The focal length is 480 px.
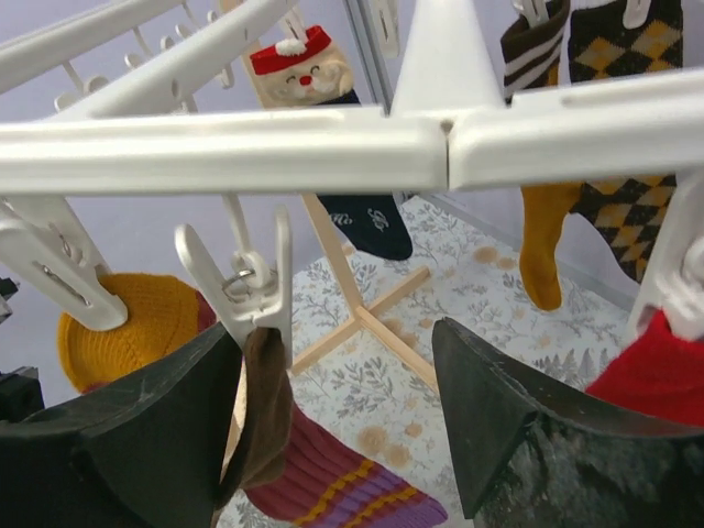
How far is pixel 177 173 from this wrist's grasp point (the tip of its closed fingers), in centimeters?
7.7

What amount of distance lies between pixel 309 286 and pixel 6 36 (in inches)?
21.93

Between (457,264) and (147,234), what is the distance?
20.17 inches

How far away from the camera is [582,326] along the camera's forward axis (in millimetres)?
633

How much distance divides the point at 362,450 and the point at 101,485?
1.892 ft

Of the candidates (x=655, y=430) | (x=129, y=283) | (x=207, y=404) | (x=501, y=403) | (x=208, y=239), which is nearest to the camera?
(x=655, y=430)

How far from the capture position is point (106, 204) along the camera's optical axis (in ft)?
2.37

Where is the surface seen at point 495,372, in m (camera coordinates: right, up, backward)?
(0.029, -0.022, -0.097)

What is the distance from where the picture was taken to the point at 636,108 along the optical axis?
76mm

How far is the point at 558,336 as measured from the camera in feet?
2.07

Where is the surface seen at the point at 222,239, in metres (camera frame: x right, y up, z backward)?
(-0.234, 0.044, -0.852)

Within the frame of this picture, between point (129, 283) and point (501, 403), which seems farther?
point (129, 283)

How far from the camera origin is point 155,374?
94 mm

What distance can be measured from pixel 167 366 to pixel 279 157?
50mm

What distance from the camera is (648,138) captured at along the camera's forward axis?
7.6 cm

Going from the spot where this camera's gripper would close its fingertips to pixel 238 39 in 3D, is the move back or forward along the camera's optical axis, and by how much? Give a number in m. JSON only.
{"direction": "forward", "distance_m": 0.044}

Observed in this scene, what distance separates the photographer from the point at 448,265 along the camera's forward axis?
792 mm

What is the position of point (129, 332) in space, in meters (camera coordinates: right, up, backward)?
(-0.076, -0.024, -0.160)

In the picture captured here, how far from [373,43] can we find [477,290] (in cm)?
44.9

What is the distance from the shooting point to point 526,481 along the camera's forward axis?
0.08 meters

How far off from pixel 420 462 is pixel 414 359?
0.13 m

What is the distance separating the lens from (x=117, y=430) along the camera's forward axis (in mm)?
66

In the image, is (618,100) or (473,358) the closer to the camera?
(618,100)

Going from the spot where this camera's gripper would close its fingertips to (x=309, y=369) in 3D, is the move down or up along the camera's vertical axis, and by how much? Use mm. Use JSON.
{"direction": "down", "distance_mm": 140}

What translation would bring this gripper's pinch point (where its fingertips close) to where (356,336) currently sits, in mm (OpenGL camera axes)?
(11, -92, -590)

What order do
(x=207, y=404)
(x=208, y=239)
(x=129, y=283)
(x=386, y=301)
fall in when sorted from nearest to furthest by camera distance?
(x=207, y=404) → (x=129, y=283) → (x=386, y=301) → (x=208, y=239)

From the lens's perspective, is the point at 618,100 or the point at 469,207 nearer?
the point at 618,100
